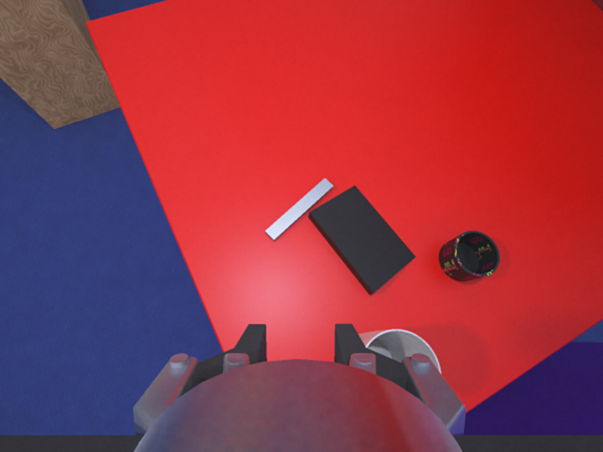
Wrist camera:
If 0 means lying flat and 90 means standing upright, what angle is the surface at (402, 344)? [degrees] 89
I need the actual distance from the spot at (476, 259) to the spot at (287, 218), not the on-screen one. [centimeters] 26
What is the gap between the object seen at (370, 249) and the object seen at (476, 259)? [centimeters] 3
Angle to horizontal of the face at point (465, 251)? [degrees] 0
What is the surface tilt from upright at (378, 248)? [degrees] 77
